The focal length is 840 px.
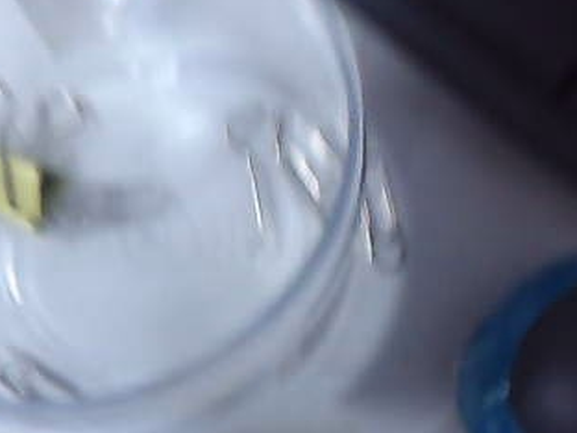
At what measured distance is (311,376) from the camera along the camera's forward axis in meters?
0.188

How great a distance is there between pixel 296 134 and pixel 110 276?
57mm

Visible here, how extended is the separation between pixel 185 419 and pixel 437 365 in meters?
0.057

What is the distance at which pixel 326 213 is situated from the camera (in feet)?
0.655

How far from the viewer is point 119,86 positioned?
21.2 centimetres

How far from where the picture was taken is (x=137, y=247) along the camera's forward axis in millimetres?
199

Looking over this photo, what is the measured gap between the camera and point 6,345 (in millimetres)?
192

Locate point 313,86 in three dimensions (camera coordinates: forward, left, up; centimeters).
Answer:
(21.1, -0.6, 3.3)

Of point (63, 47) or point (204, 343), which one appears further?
point (63, 47)

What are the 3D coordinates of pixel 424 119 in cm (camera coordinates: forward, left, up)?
(20.7, -3.3, 2.4)

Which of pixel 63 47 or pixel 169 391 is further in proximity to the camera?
pixel 63 47

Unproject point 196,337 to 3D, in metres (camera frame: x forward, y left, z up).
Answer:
(0.191, 0.021, -0.028)

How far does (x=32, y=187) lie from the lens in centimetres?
19.2

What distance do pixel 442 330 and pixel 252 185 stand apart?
5.5cm

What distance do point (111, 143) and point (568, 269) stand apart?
109 mm

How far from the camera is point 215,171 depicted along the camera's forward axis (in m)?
0.204

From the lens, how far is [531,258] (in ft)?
0.641

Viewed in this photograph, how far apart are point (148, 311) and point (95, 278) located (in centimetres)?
1.6

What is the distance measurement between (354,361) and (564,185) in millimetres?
63

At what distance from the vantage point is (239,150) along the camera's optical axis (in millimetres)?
205
